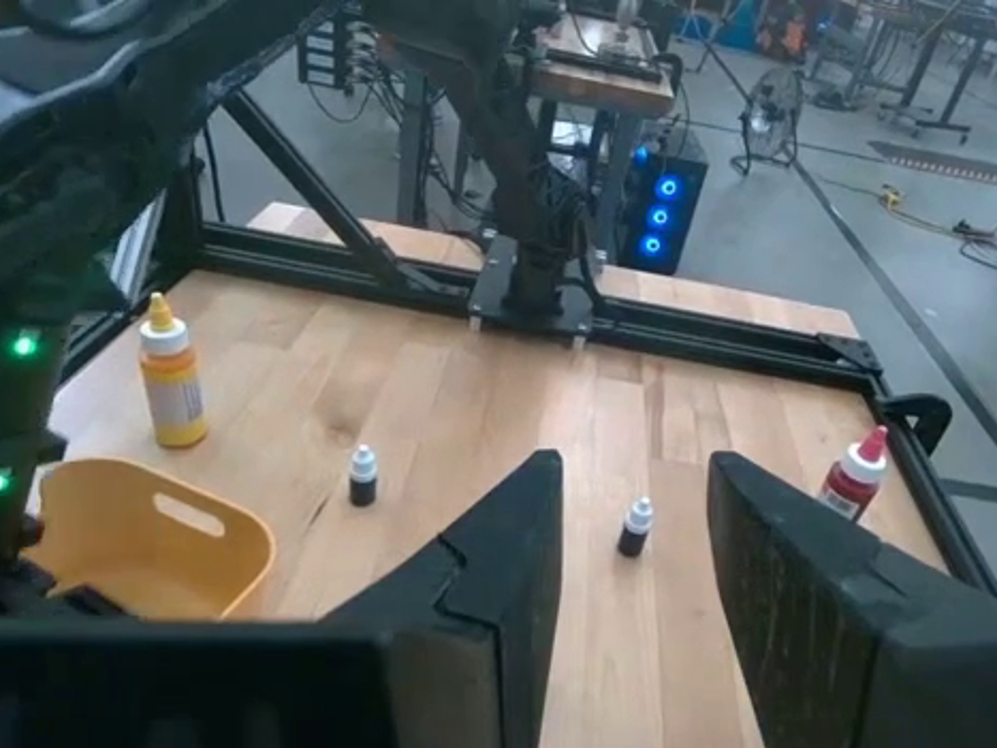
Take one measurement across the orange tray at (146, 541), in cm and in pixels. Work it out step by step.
Real size ≈ 12.6 cm
Opposite edges: (42, 511), (264, 579)
Size in pixels = sqrt((264 - 42)^2 + (579 - 511)^2) = 232 px
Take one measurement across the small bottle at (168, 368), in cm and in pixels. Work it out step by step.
Real size ≈ 11.1 cm
Opposite edges: (153, 294), (185, 444)
Size in pixels = sqrt((185 - 153)^2 + (444 - 294)^2) = 153 px
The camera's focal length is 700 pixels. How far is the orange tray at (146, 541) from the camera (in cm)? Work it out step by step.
Depth = focal length * real size / size in pixels = 700 * 12.6 / 232 = 38.0 cm
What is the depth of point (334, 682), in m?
0.035
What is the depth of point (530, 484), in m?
0.091
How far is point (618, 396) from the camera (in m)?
0.665
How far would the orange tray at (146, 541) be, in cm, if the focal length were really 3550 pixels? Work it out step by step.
Depth = focal length * real size / size in pixels = 3550 * 12.6 / 232 = 192.8 cm
